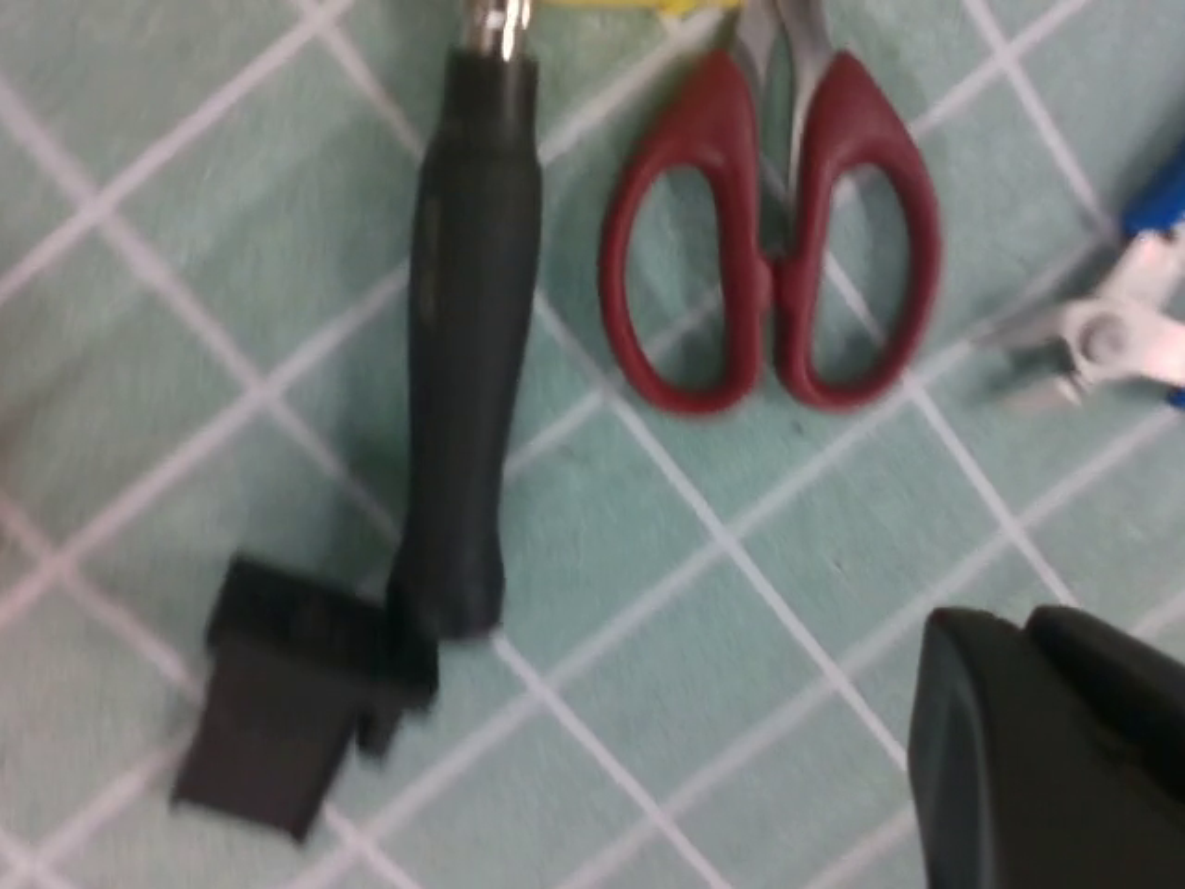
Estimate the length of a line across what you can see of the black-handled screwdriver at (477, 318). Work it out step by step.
Physical span ≈ 2.0 cm
Endpoints: (410, 313), (528, 323)
Span in the image = √((528 - 410)² + (323 - 313)²) = 118 px
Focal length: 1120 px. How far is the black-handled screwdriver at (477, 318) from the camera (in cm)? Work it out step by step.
Depth = focal length · physical span / span in the image = 1120 · 2.0 / 118 = 19.0 cm
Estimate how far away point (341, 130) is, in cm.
19.5
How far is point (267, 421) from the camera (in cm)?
20.5
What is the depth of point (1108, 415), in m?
0.229
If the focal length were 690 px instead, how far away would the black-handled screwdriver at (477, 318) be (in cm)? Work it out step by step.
Depth = focal length · physical span / span in the image = 690 · 2.0 / 118 = 11.7 cm
